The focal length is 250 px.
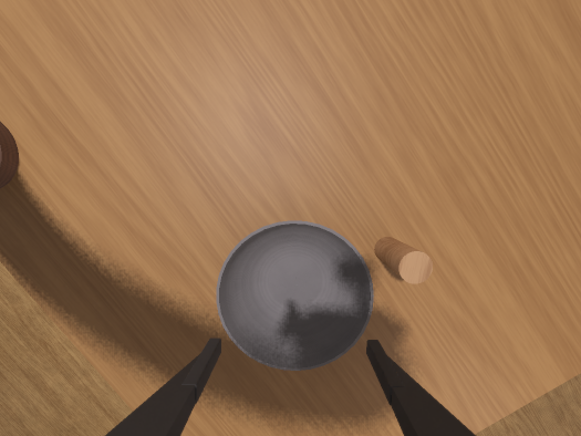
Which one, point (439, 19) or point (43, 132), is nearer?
point (439, 19)

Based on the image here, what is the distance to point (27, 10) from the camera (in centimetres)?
28.4

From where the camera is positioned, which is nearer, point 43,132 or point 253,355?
point 253,355

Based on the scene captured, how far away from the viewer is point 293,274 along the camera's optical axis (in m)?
0.300

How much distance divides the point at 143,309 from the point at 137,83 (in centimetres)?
26.7

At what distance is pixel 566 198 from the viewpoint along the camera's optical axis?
0.285 metres

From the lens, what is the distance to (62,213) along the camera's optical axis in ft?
1.004

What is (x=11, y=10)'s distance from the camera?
0.935 feet

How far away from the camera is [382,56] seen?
0.909 feet

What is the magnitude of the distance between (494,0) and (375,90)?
15.1 centimetres

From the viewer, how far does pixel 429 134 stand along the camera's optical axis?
0.929 feet

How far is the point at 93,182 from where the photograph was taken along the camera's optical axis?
0.301 meters

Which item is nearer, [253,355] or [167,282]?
[253,355]

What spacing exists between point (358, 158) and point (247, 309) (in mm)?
217

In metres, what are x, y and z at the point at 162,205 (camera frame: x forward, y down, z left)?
(0.301, -0.014, 0.152)

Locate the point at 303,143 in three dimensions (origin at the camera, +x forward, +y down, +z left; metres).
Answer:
(0.289, -0.084, -0.016)

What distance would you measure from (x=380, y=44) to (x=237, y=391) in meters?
0.451
